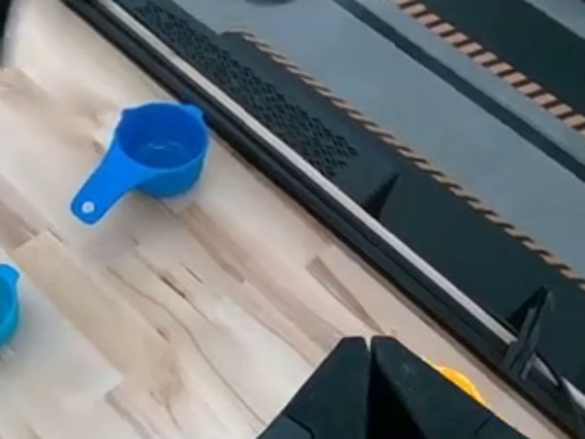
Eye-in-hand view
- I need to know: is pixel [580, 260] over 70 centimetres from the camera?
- yes
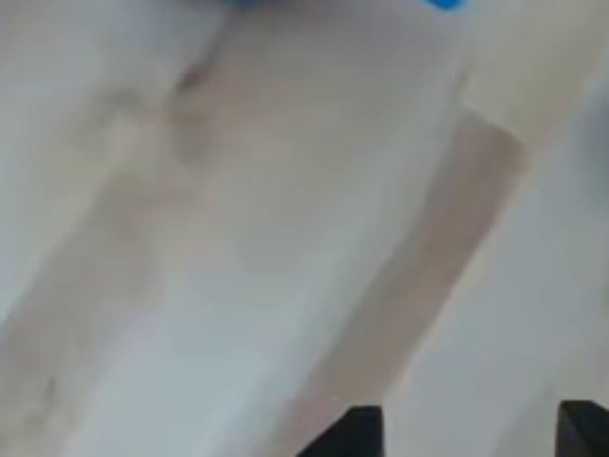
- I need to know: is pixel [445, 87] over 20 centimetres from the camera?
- yes
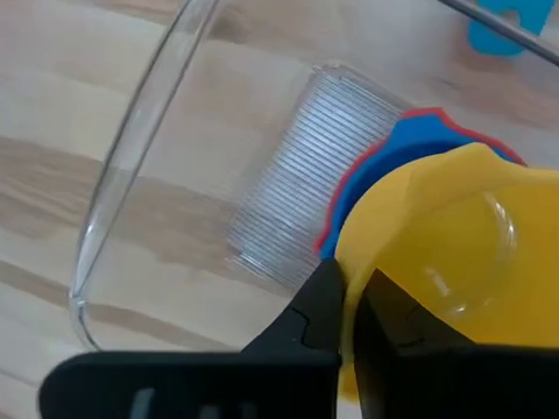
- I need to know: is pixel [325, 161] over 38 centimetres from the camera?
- no
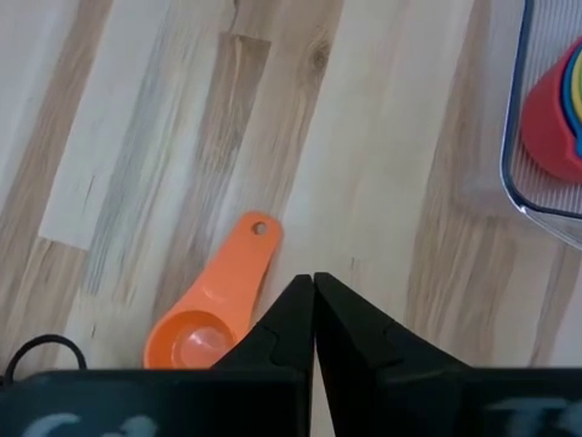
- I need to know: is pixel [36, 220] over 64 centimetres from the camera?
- no
